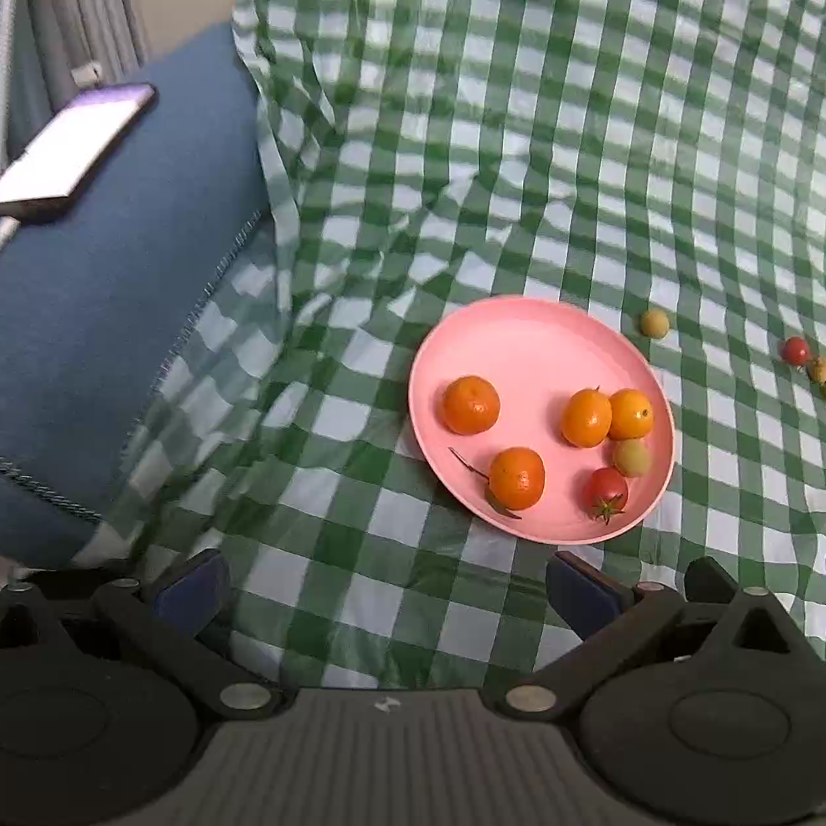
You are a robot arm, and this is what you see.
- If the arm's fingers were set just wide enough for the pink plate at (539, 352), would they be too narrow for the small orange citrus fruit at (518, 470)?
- No.
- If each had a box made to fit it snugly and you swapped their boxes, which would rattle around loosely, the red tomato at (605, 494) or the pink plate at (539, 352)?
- The red tomato.
